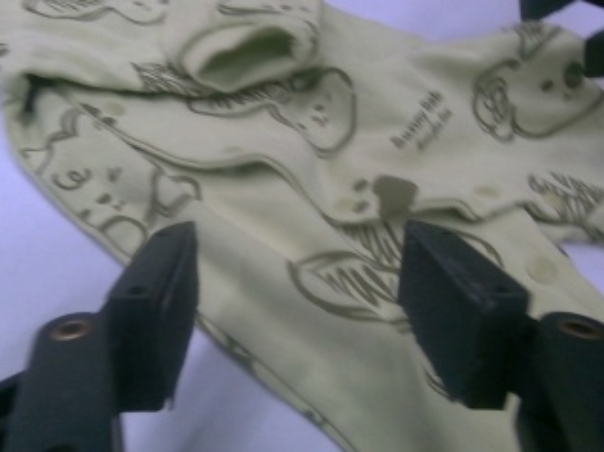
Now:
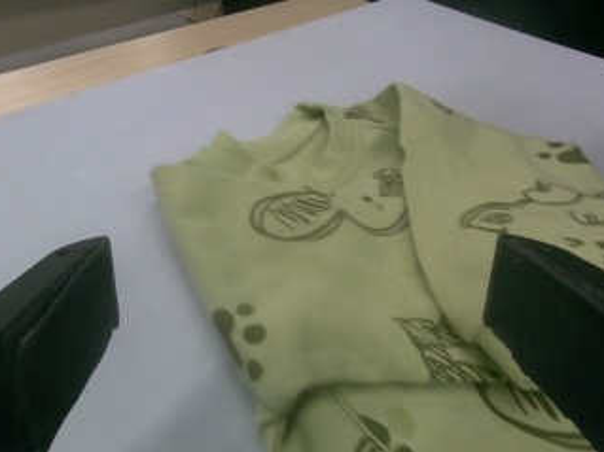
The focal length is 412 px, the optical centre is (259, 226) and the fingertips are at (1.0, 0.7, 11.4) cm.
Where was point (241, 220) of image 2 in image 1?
[15, 3]
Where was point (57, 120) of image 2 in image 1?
out of view
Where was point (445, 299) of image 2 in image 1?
[168, 48]
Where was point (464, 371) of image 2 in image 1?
[171, 85]
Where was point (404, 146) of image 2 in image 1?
out of view
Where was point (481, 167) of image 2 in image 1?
out of view
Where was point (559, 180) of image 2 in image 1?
out of view
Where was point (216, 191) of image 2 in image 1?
out of view
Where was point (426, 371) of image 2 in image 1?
[140, 83]
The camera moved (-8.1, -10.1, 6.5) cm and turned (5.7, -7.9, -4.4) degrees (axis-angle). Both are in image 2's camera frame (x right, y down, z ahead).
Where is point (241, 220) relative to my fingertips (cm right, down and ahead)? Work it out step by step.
In image 1: (15, 3)
Lens distortion: small
Without the rotation = (15, 3) rotated by (-5.7, 7.9, 4.4) degrees = (109, 52)
Disparity in y = 52 - 220 = -168 px
Pixels from centre = 52 - 226 = -174 px
Depth = (focal length · move down - pixels from centre · move ahead) / disparity = (412 · (-10.1) - (-174) · 6.5) / (-168) = (-4161.2 - (-1131)) / (-168) = -3030.2 / (-168) = 18.0 cm
Right of the camera = (x - centre x) · depth / focal length = (241 - 259) · 18.0 / 412 = -0.8 cm
Down from the camera = (y - centre y) · depth / focal length = (220 - 226) · 18.0 / 412 = -0.3 cm
Offset = (right, down, depth) - fingertips = (-0.8, -0.3, 18.0) - (1.0, 0.7, 11.4) = (-1.8, -1.0, 6.6) cm
Between the fingers? no
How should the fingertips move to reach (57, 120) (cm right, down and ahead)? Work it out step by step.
In image 1: out of view, so can't triangulate
Depth by eye ≈ 24.8 cm
Right of the camera ≈ -12.3 cm
Down from the camera ≈ -6.5 cm
Offset = (right, down, depth) - fingertips = (-12.3, -6.5, 24.8) - (1.0, 0.7, 11.4) = (-13.3, -7.2, 13.4) cm
Between the fingers? no
